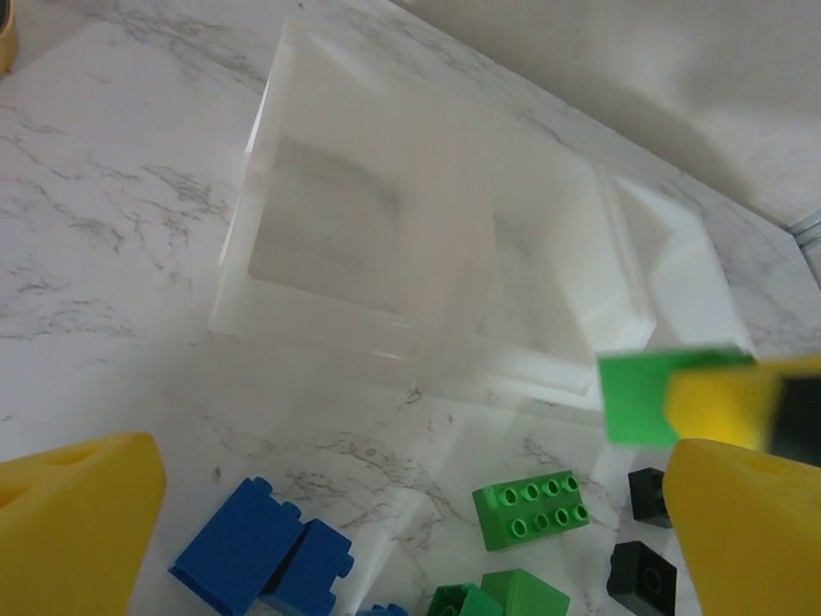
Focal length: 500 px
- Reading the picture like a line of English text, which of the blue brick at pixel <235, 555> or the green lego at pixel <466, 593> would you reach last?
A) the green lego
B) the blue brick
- A
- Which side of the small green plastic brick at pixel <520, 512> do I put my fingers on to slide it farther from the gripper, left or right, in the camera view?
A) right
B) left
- B
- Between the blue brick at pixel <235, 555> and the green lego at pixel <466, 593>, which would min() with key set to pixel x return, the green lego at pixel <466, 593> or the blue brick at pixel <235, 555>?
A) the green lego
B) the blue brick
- B
